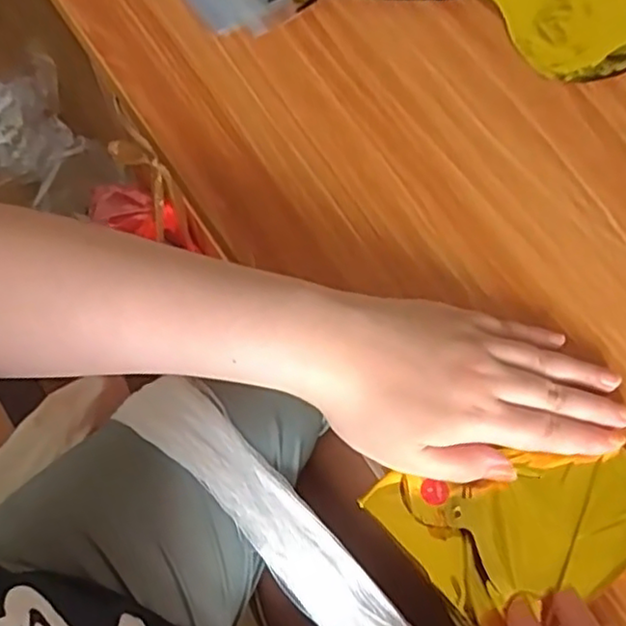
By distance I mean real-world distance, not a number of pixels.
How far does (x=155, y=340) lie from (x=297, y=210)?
0.124 m

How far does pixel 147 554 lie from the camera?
0.532 meters

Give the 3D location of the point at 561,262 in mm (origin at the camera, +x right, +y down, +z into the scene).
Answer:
(142, -25, 402)

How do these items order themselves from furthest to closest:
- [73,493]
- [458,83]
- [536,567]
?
[73,493], [458,83], [536,567]

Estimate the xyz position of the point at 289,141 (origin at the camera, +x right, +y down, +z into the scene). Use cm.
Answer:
(-1.4, -9.6, 42.6)

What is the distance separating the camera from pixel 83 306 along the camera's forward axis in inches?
12.81

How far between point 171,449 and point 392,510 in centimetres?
25.2

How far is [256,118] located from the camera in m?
0.437

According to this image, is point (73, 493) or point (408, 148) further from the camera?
point (73, 493)

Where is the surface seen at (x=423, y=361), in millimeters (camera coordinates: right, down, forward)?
(54, 26, 333)

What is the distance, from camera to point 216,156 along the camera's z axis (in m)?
0.420

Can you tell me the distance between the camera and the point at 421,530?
1.110ft

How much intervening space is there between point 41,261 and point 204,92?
16.8cm

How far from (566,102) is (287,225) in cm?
18.9

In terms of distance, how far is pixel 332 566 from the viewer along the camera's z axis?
0.542m

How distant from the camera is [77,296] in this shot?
0.326m

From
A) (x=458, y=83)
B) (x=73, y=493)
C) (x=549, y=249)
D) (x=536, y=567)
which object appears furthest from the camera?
(x=73, y=493)

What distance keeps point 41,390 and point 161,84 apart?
0.385 metres

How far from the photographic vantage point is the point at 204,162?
1.371 feet

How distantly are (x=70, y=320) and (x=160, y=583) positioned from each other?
29.4 cm

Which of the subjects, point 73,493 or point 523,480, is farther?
point 73,493

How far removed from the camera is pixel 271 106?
1.443ft

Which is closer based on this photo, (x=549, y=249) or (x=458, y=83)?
(x=549, y=249)
